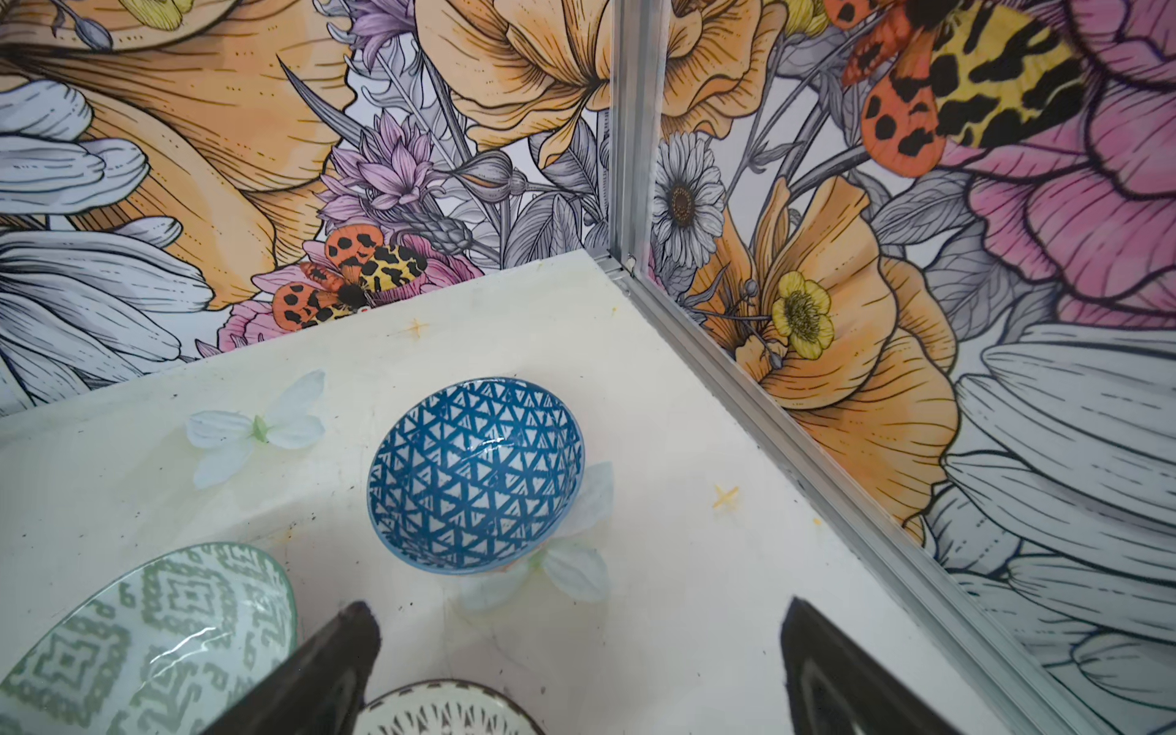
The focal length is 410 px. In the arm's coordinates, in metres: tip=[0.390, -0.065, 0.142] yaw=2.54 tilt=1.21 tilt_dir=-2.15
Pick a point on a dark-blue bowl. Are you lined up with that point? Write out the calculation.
Dark-blue bowl: pixel (474, 475)
Where the gripper would land if lowered straight down: (596, 712)
Offset right in the picture ~ -0.077 m
Offset up in the picture ~ 0.116 m
Picture right, in the arm's axes = (cos(yaw), sin(yaw)) = (cos(2.54), sin(2.54)) = (-0.824, 0.566)
Picture up, in the arm's axes = (-sin(yaw), cos(yaw)) = (-0.566, -0.824)
Move = offset right * picture right + offset up * picture up = -0.077 * (-0.824, 0.566) + 0.116 * (-0.566, -0.824) = (-0.002, -0.139) m
Target = tip + move = (0.390, -0.065) + (-0.002, -0.139) = (0.388, -0.204) m
Distance to move = sqrt((-0.002)**2 + (-0.139)**2) = 0.139 m
Lined up (within 0.02 m)? 0.139 >= 0.02, so no
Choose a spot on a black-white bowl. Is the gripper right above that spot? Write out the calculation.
Black-white bowl: pixel (445, 709)
Where the gripper would land if lowered straight down: (596, 712)
Offset right in the picture ~ -0.057 m
Offset up in the picture ~ -0.005 m
Picture right, in the arm's axes = (cos(yaw), sin(yaw)) = (cos(2.54), sin(2.54)) = (-0.824, 0.566)
Picture up, in the arm's axes = (-sin(yaw), cos(yaw)) = (-0.566, -0.824)
Move = offset right * picture right + offset up * picture up = -0.057 * (-0.824, 0.566) + (-0.005) * (-0.566, -0.824) = (0.050, -0.028) m
Target = tip + move = (0.390, -0.065) + (0.050, -0.028) = (0.440, -0.093) m
Distance to move = sqrt(0.050**2 + (-0.028)**2) = 0.057 m
Lined up (within 0.02 m)? 0.057 >= 0.02, so no
